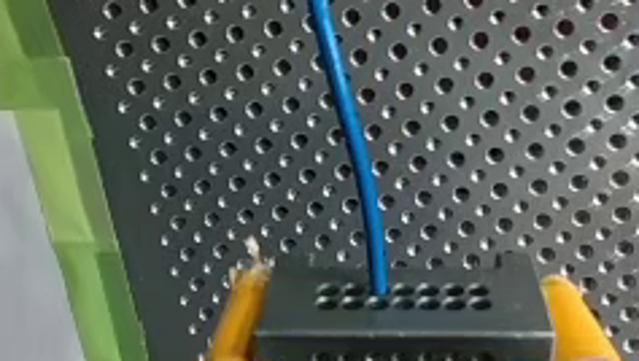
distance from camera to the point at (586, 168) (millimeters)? 401
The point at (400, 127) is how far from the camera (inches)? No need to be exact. 16
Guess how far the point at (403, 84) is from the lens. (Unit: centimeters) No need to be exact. 41
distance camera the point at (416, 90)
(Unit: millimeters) 403
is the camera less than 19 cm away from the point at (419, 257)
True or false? False.
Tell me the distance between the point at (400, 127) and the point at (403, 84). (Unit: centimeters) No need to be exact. 2
